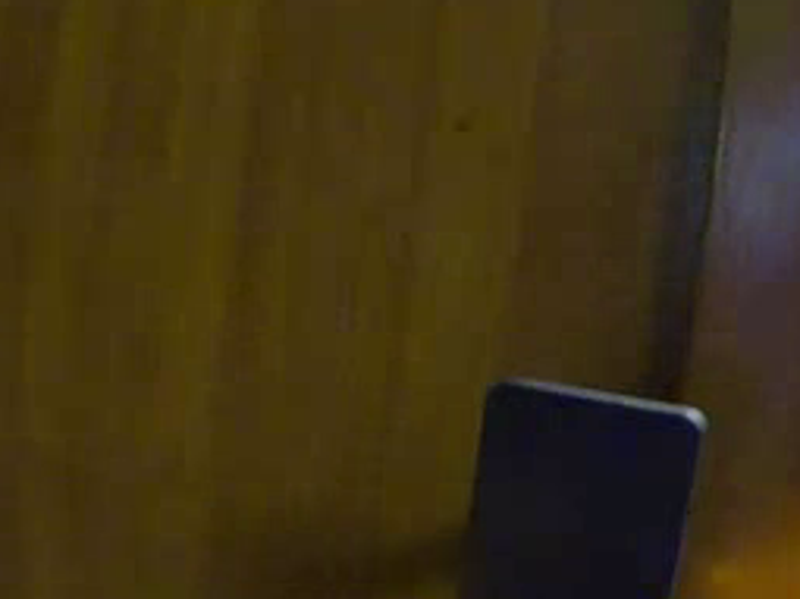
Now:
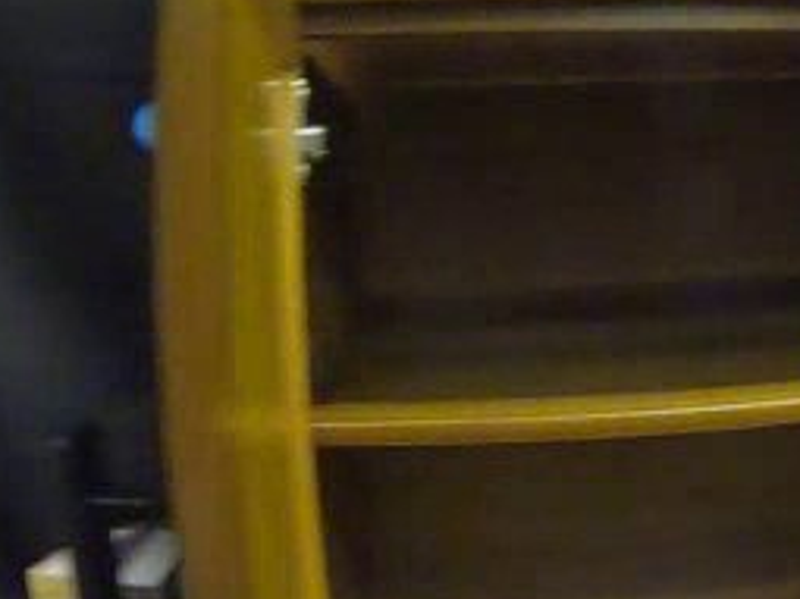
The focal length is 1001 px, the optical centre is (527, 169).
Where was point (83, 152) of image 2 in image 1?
out of view
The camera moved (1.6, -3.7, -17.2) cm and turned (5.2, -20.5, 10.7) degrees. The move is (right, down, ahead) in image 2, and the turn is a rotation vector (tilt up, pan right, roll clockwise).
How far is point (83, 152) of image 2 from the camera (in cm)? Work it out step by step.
In image 1: out of view, so can't triangulate
Depth ≈ 88.2 cm
